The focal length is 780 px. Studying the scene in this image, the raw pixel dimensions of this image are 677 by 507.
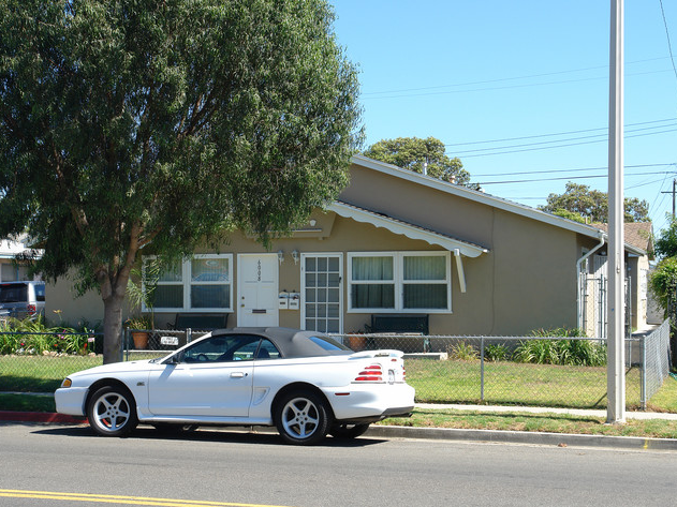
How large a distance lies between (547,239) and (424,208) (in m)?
3.14

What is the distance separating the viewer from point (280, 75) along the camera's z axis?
1193cm

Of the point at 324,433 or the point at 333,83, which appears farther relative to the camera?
the point at 333,83

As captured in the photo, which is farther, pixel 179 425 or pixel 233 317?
pixel 233 317

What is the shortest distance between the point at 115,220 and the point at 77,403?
2954mm

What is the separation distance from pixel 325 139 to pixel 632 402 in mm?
6445

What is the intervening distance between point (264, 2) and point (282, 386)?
5.74 metres

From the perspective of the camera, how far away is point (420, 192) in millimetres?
19835

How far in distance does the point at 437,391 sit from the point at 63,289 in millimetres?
12835

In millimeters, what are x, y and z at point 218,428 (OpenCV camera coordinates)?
(-1769, 2575, 11486)

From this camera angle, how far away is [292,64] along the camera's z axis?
1202 centimetres

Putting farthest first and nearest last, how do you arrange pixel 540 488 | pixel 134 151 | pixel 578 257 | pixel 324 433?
pixel 578 257
pixel 134 151
pixel 324 433
pixel 540 488

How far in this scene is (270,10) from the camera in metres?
11.8

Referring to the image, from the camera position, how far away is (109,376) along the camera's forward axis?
10.5 m

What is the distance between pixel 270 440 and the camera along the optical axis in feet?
34.1

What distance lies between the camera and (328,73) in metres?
12.5

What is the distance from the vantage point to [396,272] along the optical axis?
19.6m

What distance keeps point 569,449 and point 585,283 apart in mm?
9908

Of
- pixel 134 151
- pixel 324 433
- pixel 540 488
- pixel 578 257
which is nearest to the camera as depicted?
pixel 540 488

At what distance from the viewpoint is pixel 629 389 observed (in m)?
13.8

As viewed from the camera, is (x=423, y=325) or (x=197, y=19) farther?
(x=423, y=325)

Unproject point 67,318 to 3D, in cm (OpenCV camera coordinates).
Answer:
(-764, 184, 2193)

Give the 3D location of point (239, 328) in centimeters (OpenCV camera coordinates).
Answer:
(-134, 102, 1057)
